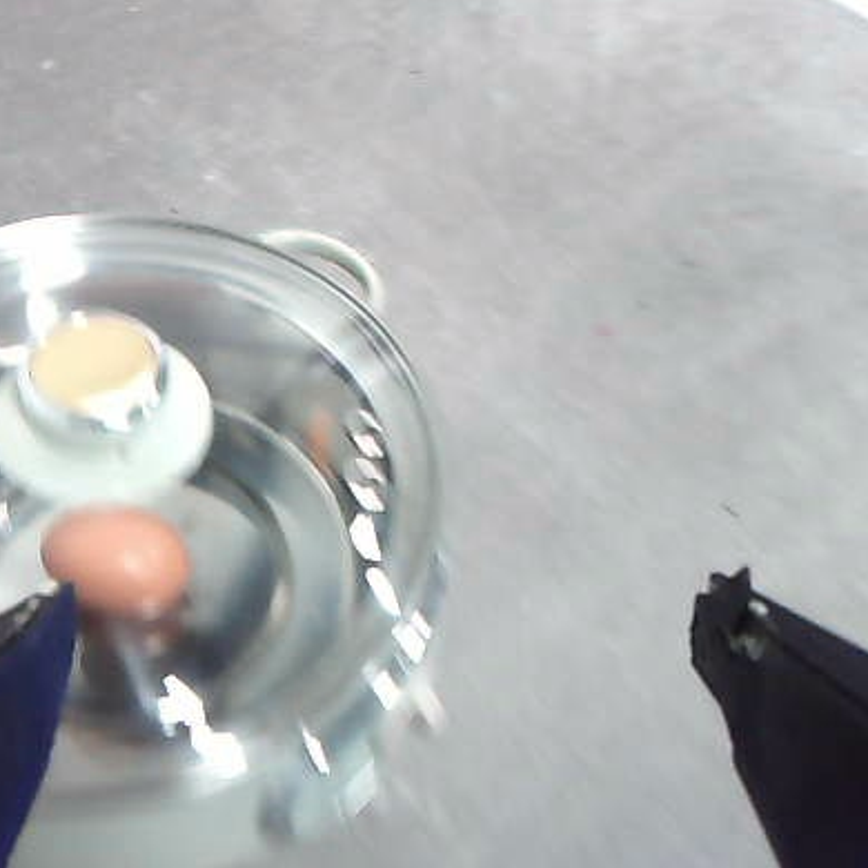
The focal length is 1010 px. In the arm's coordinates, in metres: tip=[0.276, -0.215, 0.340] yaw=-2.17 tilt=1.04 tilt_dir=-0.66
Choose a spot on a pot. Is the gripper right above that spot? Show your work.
Pot: pixel (270, 642)
Going straight down, the gripper lands: below the picture
Error right in the picture: about -0.022 m
Error up in the picture: about 0.137 m
Picture right, in the arm's axes = (cos(yaw), sin(yaw)) = (cos(-2.17), sin(-2.17)) = (-0.564, -0.826)
Picture up, in the arm's axes = (-sin(yaw), cos(yaw)) = (0.826, -0.564)
Move = error right * picture right + error up * picture up = -0.022 * (-0.564, -0.826) + 0.137 * (0.826, -0.564) = (0.126, -0.059) m
Target = tip + move = (0.276, -0.215) + (0.126, -0.059) = (0.402, -0.274) m
Length of the move = sqrt(0.126^2 + (-0.059)^2) = 0.139 m
Lined up (within 0.02 m)? 0.139 >= 0.02, so no
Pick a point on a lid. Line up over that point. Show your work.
Lid: pixel (85, 508)
Going straight down, the gripper lands: below the picture
Error right in the picture: about -0.081 m
Error up in the picture: about 0.117 m
Picture right, in the arm's axes = (cos(yaw), sin(yaw)) = (cos(-2.17), sin(-2.17)) = (-0.564, -0.826)
Picture up, in the arm's axes = (-sin(yaw), cos(yaw)) = (0.826, -0.564)
Move = error right * picture right + error up * picture up = -0.081 * (-0.564, -0.826) + 0.117 * (0.826, -0.564) = (0.142, 0.001) m
Target = tip + move = (0.276, -0.215) + (0.142, 0.001) = (0.418, -0.214) m
Length of the move = sqrt(0.142^2 + 0.001^2) = 0.142 m
Already lined up (within 0.02 m)? 0.142 >= 0.02, so no
